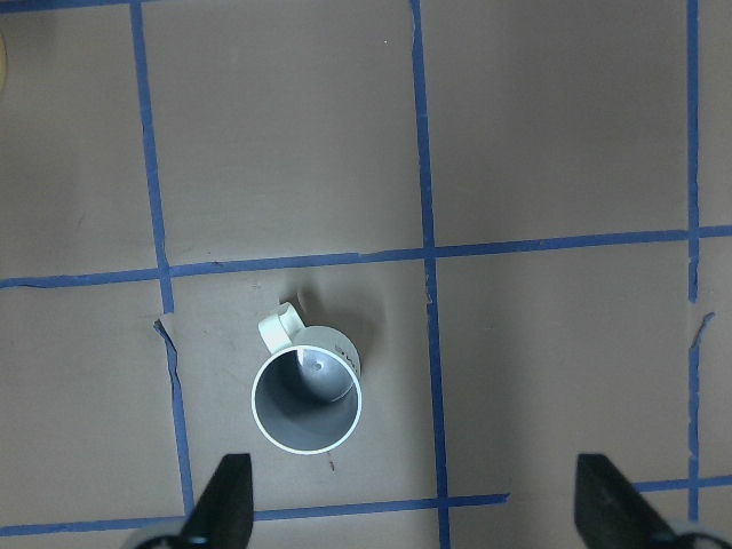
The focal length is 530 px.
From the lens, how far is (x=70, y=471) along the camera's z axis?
0.495 meters

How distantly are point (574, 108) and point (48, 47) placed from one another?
459 mm

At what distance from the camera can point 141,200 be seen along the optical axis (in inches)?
18.44

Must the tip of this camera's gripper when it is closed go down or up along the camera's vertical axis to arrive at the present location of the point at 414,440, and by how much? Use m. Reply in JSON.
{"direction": "down", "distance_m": 0.098}

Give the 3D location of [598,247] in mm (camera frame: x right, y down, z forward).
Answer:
(206, -23, 478)

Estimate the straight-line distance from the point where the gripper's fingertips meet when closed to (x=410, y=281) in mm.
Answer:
324

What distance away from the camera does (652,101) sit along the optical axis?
1.522 feet

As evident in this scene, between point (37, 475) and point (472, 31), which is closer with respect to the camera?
point (472, 31)

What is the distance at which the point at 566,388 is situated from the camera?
492mm

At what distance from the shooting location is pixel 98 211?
469mm

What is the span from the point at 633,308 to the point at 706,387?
0.346 feet

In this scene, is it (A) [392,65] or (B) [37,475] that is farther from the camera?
(B) [37,475]

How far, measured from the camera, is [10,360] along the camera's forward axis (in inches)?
19.02

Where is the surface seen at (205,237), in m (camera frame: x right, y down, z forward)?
(-0.148, -0.032, 0.473)

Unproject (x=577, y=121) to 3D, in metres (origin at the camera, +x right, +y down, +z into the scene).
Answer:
(0.181, -0.134, 0.465)

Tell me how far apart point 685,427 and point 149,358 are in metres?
0.505

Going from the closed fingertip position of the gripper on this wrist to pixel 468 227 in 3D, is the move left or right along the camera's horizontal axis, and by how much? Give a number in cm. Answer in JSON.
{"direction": "right", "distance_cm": 7.5}

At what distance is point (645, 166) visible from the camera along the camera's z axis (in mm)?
470

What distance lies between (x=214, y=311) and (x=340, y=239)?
0.132 metres

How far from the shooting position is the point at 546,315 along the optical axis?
484 mm

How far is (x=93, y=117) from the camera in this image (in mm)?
460

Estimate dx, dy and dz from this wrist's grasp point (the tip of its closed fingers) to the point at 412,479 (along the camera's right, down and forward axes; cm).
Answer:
(2.7, 13.7, 34.0)

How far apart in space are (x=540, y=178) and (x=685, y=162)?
0.131 metres

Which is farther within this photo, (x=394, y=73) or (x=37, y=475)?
(x=37, y=475)

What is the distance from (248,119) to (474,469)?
38.1 cm
